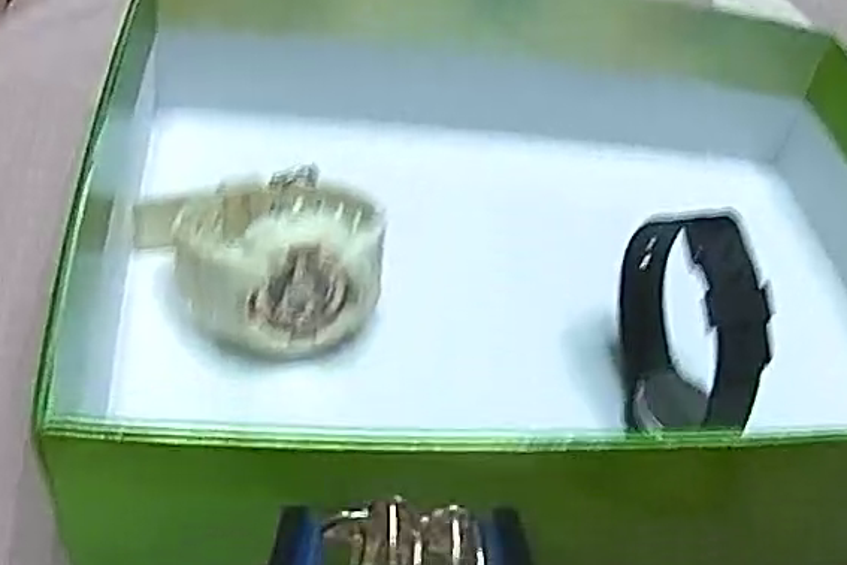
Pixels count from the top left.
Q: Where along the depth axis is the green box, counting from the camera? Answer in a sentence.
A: Relative to the camera, the green box sits at a depth of 33.8 cm.
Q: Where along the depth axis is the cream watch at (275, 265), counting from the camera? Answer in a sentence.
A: The distance from the camera to the cream watch at (275, 265) comes out to 24.5 cm.
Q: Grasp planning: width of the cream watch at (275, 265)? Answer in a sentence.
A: Side to side, the width of the cream watch at (275, 265) is about 6.0 cm.
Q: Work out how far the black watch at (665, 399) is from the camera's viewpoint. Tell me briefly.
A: The black watch at (665, 399) sits 26.9 cm from the camera.
